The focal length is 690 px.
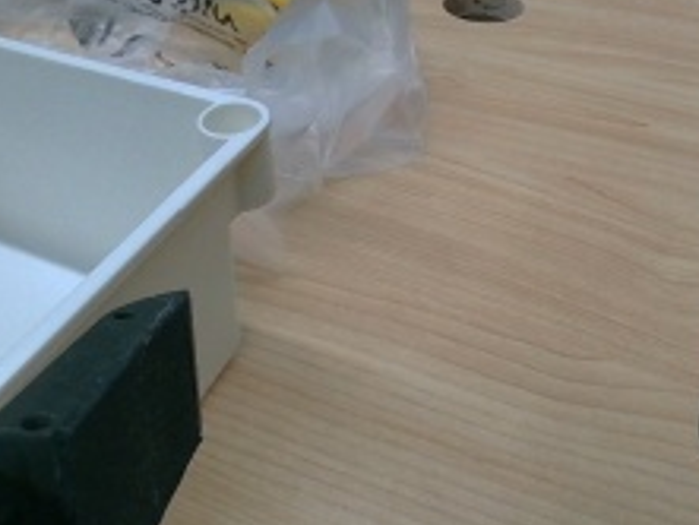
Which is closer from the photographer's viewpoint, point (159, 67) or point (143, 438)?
point (143, 438)

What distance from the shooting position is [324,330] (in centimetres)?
24.0

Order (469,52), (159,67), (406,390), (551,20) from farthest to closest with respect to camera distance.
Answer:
(551,20)
(469,52)
(159,67)
(406,390)

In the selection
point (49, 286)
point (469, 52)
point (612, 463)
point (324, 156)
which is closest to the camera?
point (612, 463)

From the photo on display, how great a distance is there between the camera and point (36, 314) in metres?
0.245

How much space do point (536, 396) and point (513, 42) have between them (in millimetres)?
243

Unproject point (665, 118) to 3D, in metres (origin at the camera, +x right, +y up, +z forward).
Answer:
(0.155, 0.070, 0.329)

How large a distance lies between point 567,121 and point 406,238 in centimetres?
11.7

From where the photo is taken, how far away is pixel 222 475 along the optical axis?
20.1cm

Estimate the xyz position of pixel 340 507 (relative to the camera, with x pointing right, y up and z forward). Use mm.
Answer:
(-2, -69, 192)

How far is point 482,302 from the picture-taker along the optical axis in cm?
24.7

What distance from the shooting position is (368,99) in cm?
28.6

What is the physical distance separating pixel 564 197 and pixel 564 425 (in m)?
0.114

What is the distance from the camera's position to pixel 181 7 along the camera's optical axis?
37.4cm

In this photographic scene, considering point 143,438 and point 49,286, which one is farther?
point 49,286

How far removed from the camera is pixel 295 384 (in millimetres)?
224

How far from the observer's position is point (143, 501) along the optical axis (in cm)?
7.7

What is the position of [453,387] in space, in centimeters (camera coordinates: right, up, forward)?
(3.4, -4.1, 22.0)

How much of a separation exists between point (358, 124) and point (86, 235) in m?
0.116

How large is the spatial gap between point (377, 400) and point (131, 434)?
0.150m

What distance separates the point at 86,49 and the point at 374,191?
184 millimetres

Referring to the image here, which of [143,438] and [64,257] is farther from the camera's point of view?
[64,257]

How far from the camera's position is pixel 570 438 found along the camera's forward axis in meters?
0.205
